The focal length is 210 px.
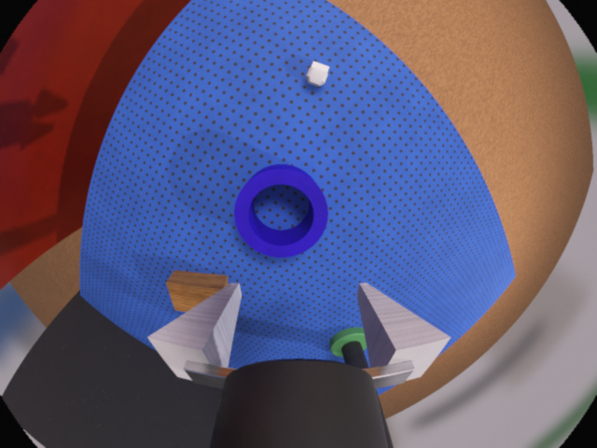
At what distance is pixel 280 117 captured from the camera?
0.246 m

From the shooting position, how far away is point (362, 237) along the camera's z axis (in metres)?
0.319

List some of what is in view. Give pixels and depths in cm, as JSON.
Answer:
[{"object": "plug", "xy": [317, 74], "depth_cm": 21.3}, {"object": "block", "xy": [193, 287], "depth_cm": 28.9}]

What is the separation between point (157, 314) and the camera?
35.9 cm

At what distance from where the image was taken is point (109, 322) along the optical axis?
14.33 inches

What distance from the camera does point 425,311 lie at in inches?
16.09

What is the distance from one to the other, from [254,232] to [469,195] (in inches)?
14.93

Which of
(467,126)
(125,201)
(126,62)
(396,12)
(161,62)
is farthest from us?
(467,126)

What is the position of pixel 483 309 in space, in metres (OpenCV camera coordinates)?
(0.586, 0.270, 0.458)

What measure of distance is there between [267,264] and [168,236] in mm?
166

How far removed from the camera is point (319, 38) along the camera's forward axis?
0.205 metres

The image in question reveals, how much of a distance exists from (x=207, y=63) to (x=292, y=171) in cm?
19.1

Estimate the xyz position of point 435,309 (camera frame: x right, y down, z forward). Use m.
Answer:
(0.328, 0.205, 0.412)

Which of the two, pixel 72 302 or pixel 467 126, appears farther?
pixel 467 126

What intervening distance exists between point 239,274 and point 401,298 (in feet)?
1.035

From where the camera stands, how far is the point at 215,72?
0.214 m

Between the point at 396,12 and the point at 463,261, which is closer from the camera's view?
the point at 463,261

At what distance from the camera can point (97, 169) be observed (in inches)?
9.41
